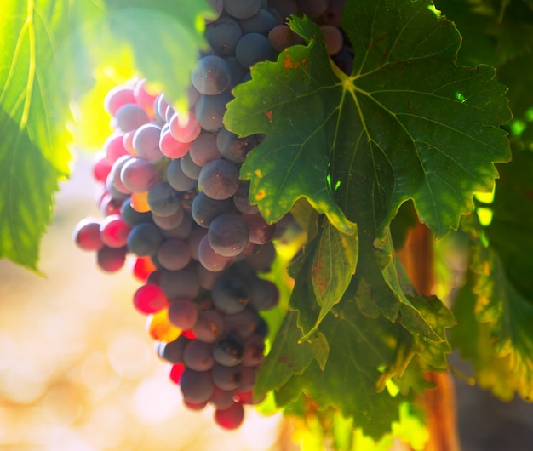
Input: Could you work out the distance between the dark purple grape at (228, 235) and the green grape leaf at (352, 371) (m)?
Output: ~0.092 m
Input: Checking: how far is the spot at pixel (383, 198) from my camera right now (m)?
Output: ~0.335 m
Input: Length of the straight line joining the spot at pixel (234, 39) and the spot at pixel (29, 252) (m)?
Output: ~0.109 m
